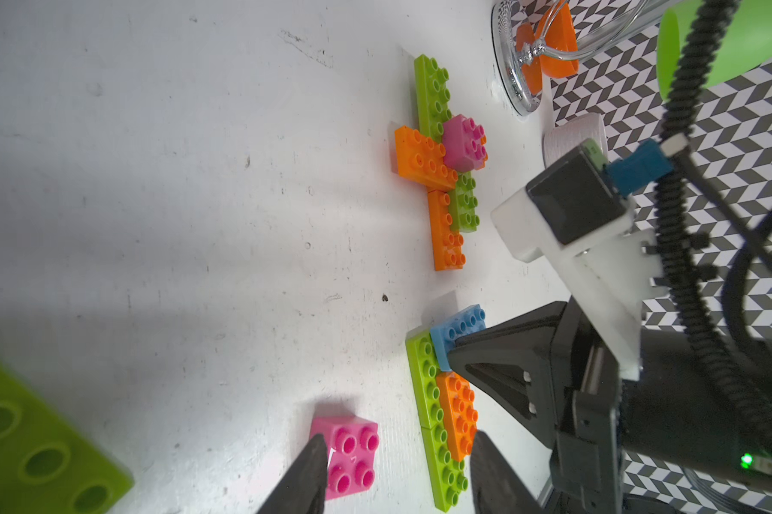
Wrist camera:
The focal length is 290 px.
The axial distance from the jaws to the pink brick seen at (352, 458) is 3.1 cm.
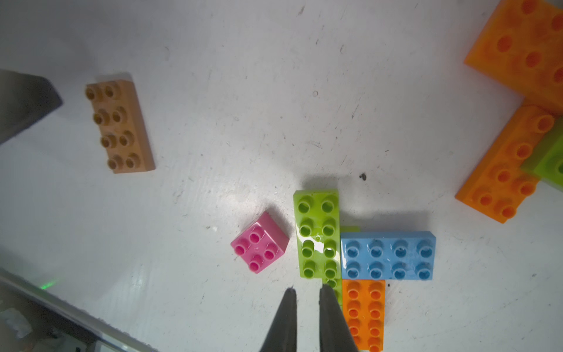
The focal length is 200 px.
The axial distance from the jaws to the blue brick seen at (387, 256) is 4.2 cm.
